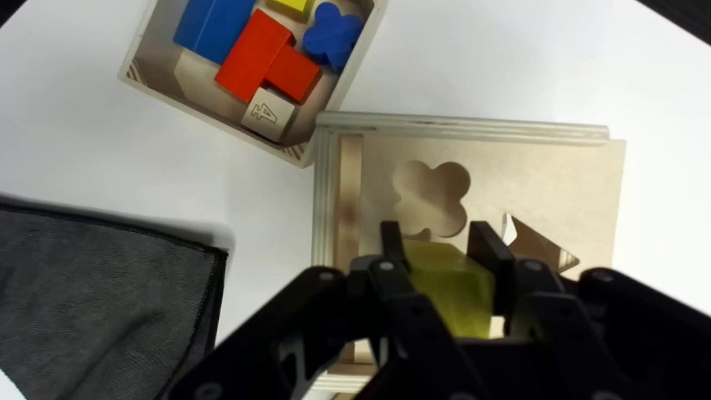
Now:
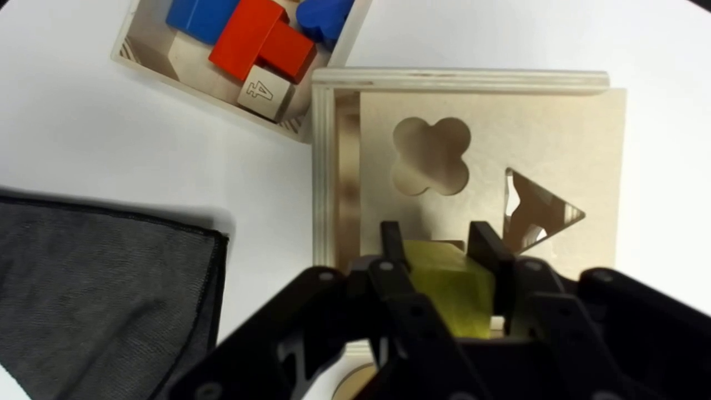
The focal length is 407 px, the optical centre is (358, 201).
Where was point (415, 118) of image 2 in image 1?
[417, 161]
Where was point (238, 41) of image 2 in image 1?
[245, 64]
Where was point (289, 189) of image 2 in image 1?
[289, 207]
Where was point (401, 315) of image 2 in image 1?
on the gripper
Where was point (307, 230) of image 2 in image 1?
[306, 248]
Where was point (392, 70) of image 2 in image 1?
[396, 117]
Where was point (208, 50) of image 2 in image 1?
[214, 68]
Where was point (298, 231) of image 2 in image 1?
[297, 249]
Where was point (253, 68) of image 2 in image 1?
[258, 90]
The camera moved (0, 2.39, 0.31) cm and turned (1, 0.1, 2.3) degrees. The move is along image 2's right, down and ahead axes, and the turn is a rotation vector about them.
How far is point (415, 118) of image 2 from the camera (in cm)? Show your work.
Same point in image 1: (417, 161)
Lens distortion: small
Corrected for the turn = (417, 161) rotated by (-1, -0.1, -2.3) degrees = (415, 166)
Parallax in y = 166 - 118 = 48 px
Pixels from centre = 166 - 201 = -35 px
Depth = (focal length · move down - pixels from centre · move ahead) / parallax = (407 · 2.39 - (-35) · 0.31) / 48 = (972.73 - (-10.85)) / 48 = 983.58 / 48 = 20.5 cm
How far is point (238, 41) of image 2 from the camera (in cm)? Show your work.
Same point in image 1: (245, 64)
Lens distortion: small
Corrected for the turn = (245, 64) rotated by (-1, -0.1, -2.3) degrees = (240, 76)
Parallax in y = 76 - 41 = 35 px
Pixels from centre = 76 - 201 = -125 px
Depth = (focal length · move down - pixels from centre · move ahead) / parallax = (407 · 2.39 - (-125) · 0.31) / 35 = (972.73 - (-38.75)) / 35 = 1011.48 / 35 = 28.9 cm
